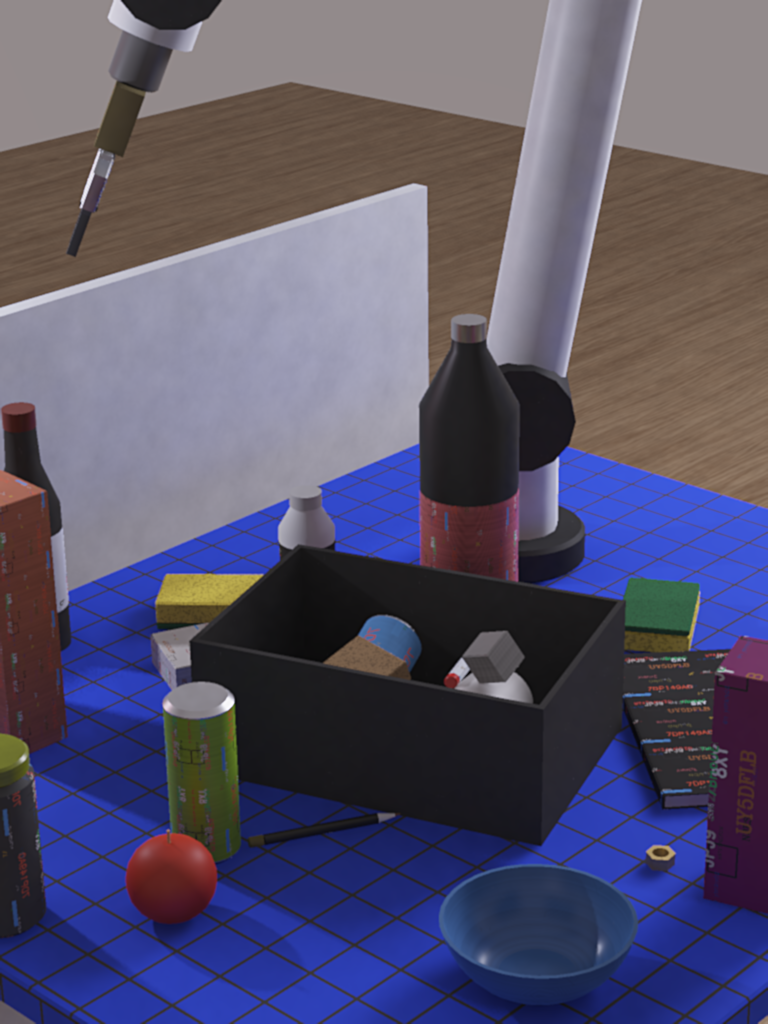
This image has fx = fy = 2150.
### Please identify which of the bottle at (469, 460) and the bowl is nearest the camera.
The bowl.

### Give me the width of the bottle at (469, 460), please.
~0.09 m.

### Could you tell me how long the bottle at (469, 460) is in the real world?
~0.23 m.

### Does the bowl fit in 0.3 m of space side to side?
Yes.

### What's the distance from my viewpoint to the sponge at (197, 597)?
~2.00 m.

